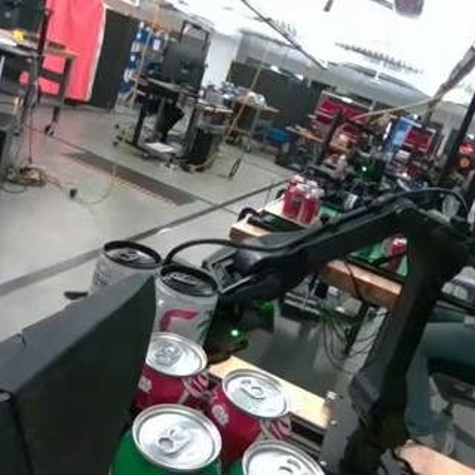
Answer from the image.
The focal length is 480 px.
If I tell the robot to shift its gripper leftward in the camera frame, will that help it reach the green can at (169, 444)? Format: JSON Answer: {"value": "yes"}
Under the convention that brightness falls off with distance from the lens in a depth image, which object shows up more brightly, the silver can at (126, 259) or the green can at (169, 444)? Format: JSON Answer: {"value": "the green can"}
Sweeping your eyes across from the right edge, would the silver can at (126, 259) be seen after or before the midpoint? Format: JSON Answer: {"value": "after"}
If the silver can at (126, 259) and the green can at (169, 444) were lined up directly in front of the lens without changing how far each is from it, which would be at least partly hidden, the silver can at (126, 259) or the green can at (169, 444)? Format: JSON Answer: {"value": "the silver can"}
